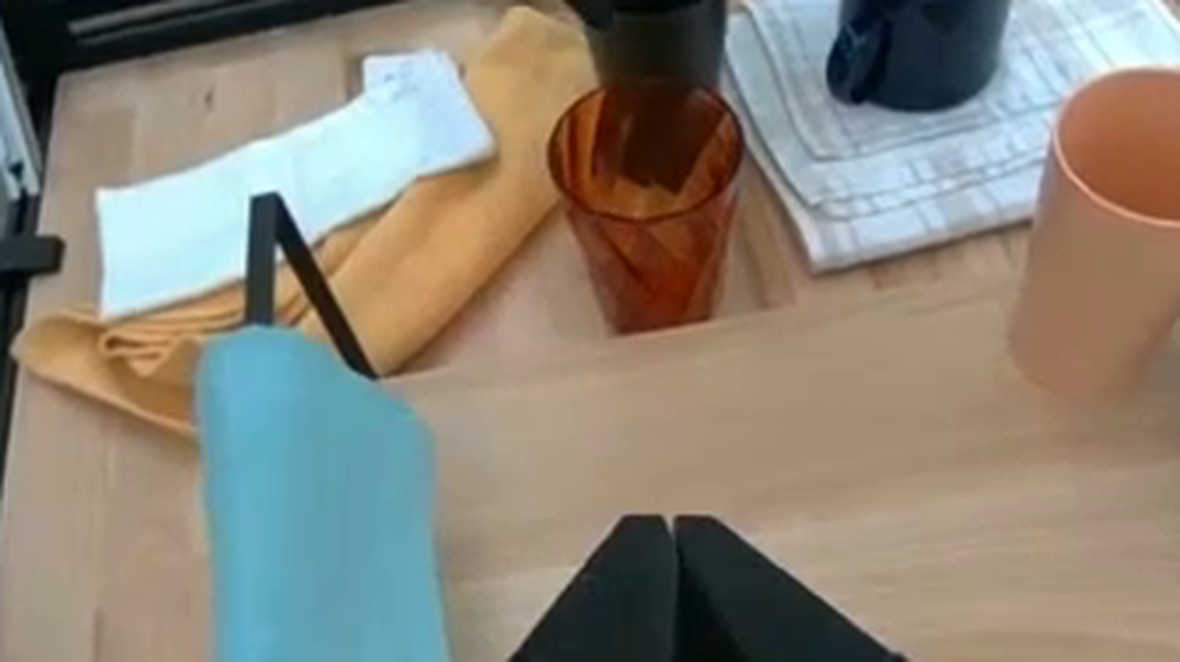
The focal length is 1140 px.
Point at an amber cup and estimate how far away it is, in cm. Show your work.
Position in the image: (642, 152)
Edges: (646, 82), (646, 331)
Size in pixels = 331 - 82 = 249 px
Physical size: about 11.9 cm
Distance from the camera = focal length * physical size / size in pixels = 1140 * 11.9 / 249 = 54.5 cm
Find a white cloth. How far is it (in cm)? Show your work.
Position in the image: (411, 131)
Edges: (102, 266), (464, 90)
Size in pixels = sqrt((464 - 102)^2 + (266 - 90)^2) = 403 px
Physical size: about 23.1 cm
Distance from the camera = focal length * physical size / size in pixels = 1140 * 23.1 / 403 = 65.3 cm
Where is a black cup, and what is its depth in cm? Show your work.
Position in the image: (922, 36)
Edges: (840, 8), (1008, 18)
Size in pixels = sqrt((1008 - 840)^2 + (18 - 8)^2) = 168 px
Physical size: about 8.7 cm
Distance from the camera = focal length * physical size / size in pixels = 1140 * 8.7 / 168 = 59.0 cm
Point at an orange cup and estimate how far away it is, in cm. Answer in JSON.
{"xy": [1164, 166], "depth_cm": 43.7}
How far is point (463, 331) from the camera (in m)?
0.610
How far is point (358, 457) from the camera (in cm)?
39.5
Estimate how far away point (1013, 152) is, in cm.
61.6
